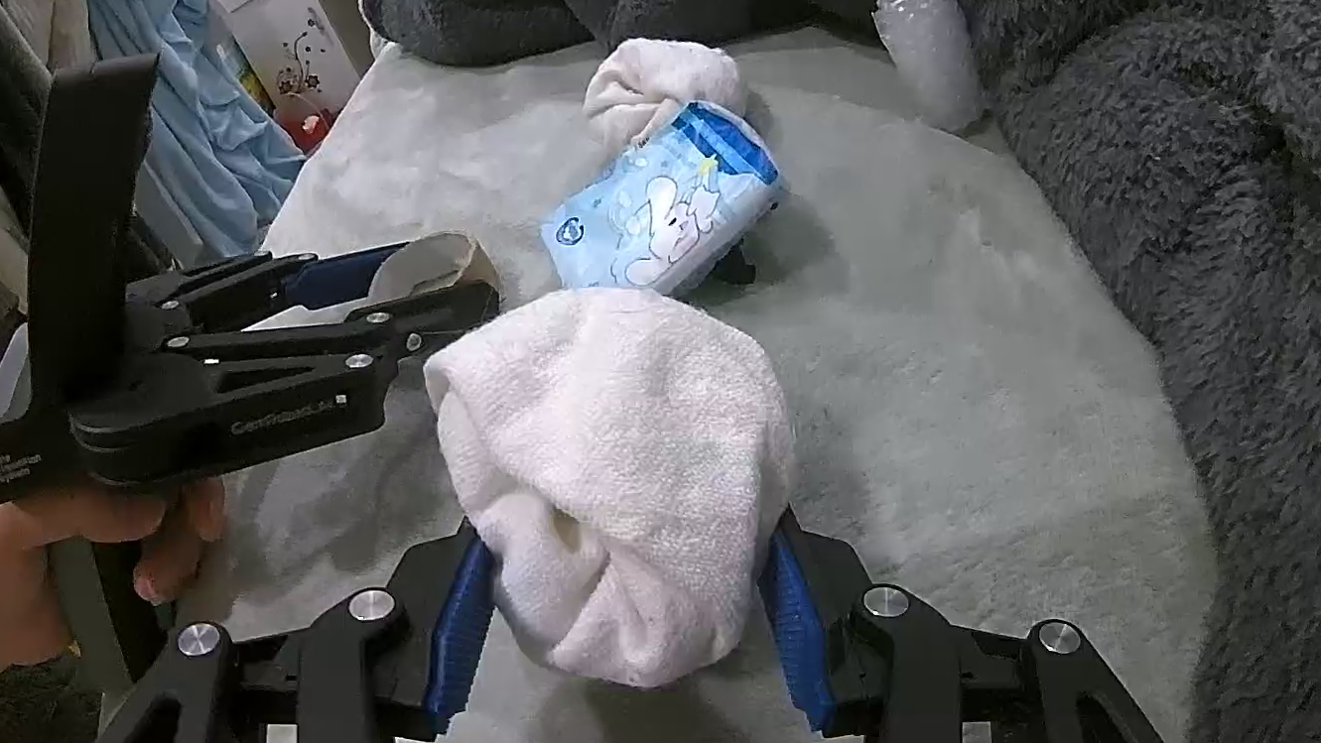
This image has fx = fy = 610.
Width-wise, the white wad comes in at 0.06 m.
